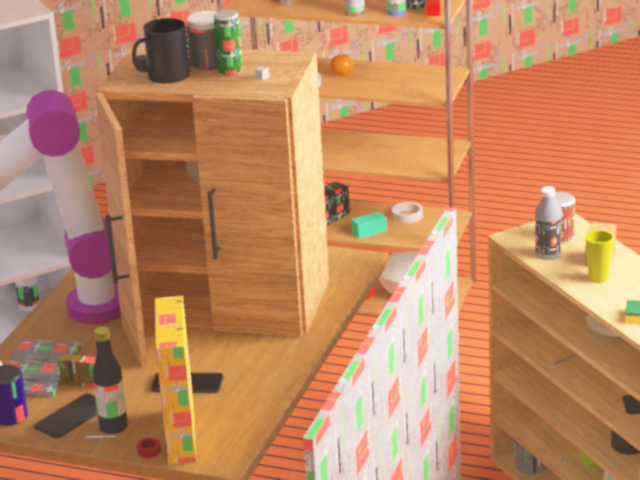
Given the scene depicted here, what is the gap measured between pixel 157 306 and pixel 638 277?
1.296 metres

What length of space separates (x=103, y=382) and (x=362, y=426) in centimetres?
54.0

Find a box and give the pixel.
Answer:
(175, 380)

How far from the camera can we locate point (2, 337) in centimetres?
528.2

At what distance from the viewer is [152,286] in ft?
14.517

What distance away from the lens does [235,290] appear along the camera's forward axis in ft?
13.772

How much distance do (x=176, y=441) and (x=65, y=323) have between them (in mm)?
653

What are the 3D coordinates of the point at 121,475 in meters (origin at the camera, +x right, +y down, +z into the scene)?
(-0.533, 0.632, 5.099)

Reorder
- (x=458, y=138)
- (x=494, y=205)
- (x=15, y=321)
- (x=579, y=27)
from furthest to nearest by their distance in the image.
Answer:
(x=579, y=27)
(x=458, y=138)
(x=494, y=205)
(x=15, y=321)

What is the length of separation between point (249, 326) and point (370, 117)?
291.6cm

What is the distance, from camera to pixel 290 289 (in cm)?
416.7

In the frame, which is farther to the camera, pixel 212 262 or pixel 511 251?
pixel 511 251

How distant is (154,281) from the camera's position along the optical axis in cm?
444.5

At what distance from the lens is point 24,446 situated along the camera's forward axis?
3901 mm

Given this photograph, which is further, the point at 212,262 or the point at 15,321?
the point at 15,321

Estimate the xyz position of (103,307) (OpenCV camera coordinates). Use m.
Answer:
(-0.492, 0.153, 4.314)

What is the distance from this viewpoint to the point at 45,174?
200.59 inches

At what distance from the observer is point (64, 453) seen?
12.705ft
